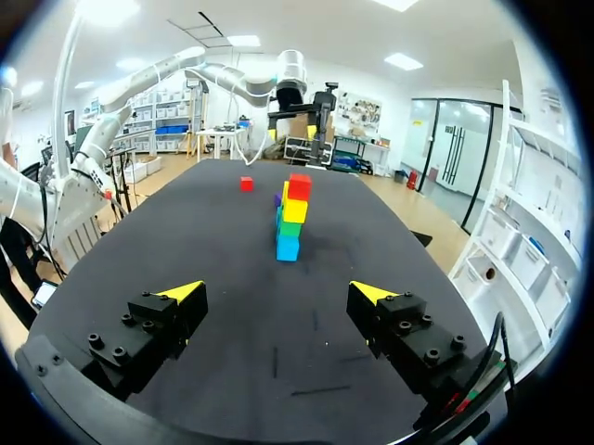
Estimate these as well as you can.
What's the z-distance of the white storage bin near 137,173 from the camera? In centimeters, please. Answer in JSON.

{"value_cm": 237.3}

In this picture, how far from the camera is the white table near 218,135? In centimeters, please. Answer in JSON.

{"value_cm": 209.1}

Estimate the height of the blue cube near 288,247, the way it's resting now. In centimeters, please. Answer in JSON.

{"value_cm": 3.3}

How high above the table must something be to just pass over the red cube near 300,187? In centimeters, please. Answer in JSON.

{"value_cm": 11.8}

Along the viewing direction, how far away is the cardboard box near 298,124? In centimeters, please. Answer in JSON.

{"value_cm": 373.3}

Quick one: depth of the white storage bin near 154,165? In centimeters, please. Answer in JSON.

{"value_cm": 277.2}

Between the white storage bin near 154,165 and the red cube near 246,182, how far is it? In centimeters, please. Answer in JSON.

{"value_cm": 320.6}

